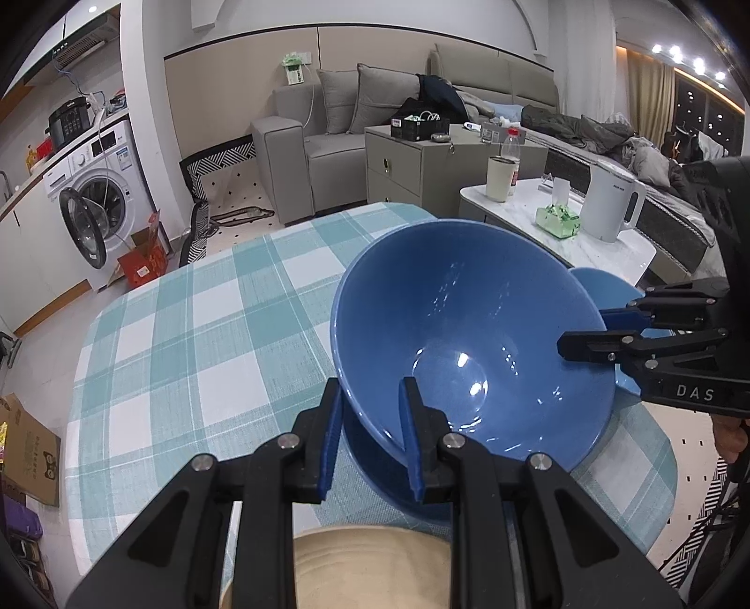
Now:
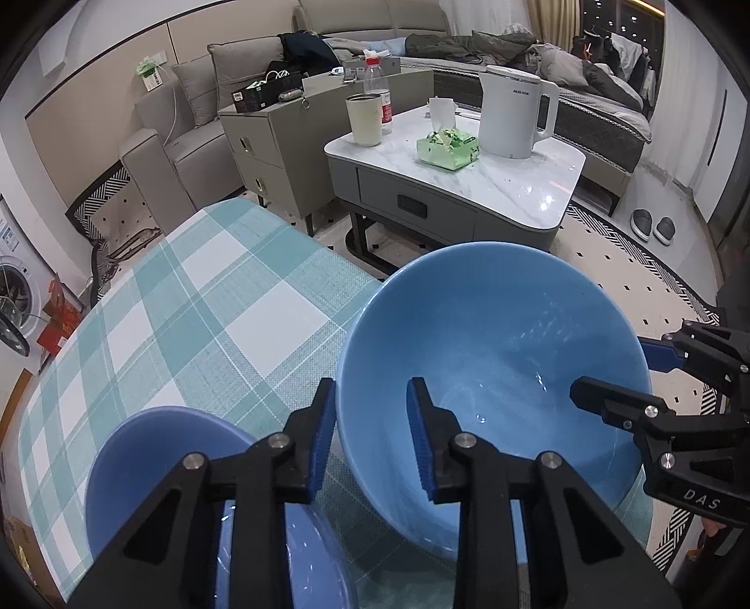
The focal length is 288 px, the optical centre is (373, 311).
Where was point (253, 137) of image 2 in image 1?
[397, 162]
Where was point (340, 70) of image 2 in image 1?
[475, 127]
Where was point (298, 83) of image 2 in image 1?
[446, 129]
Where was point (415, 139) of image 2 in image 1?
[535, 206]
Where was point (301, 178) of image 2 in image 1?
[430, 210]
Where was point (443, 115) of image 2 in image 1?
[560, 193]
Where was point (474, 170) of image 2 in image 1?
[574, 242]
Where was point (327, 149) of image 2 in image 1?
[463, 193]
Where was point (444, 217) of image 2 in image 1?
hidden
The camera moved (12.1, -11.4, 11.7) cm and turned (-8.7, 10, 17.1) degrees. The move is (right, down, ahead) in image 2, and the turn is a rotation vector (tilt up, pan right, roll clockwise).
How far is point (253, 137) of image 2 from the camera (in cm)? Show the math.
Same point in image 1: (397, 162)
Lens distortion: too large to triangulate
Depth ≈ 69.9 cm
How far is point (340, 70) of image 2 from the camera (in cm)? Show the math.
Same point in image 1: (475, 127)
Lens distortion: too large to triangulate
Depth ≈ 82.5 cm
